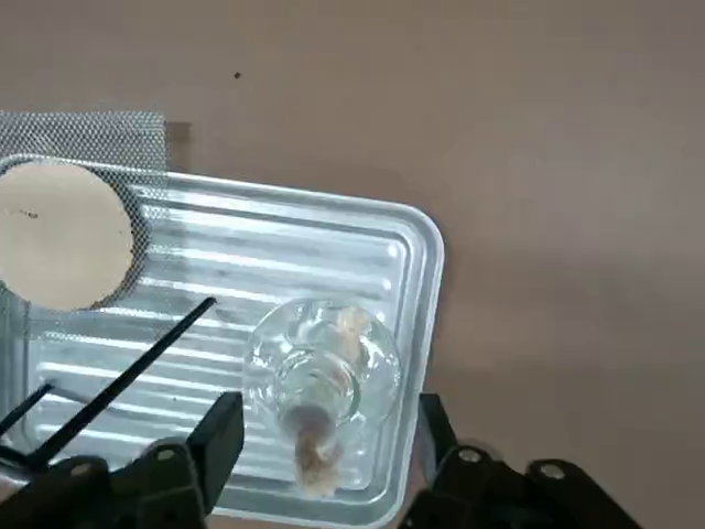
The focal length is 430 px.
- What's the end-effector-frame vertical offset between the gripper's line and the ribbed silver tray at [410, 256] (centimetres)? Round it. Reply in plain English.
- Viewed through the wrist-mounted camera, the ribbed silver tray at [410, 256] is displaced vertically from the gripper's boresight by 5 cm up.
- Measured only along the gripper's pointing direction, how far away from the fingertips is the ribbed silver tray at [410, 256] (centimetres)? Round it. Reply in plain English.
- The ribbed silver tray at [410, 256] lies ahead of the gripper tips, along the gripper axis, by 10 cm.
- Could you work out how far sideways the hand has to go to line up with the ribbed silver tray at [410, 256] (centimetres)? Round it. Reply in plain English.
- The lateral move that lines the hand up with the ribbed silver tray at [410, 256] is 4 cm right.
